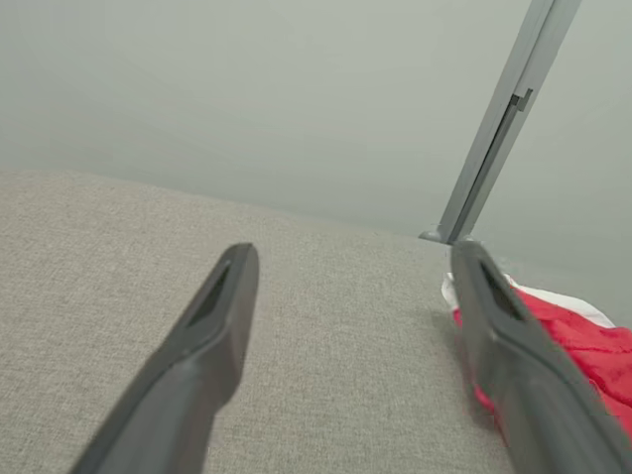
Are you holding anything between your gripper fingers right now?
No, the gripper fingers are open with nothing held between them.
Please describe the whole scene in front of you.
Two dark gripper fingers reach over a speckled grey surface that is mostly bare. A red item with some white beside it lies at the right, partly behind the right finger. In the background there is a plain pale wall or panel with a slanted metal-looking post in front of it.
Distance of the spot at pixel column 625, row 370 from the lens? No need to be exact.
0.30 m
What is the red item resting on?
The red item is resting on a grey, speckled surface.
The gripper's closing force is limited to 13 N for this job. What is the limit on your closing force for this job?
13 N
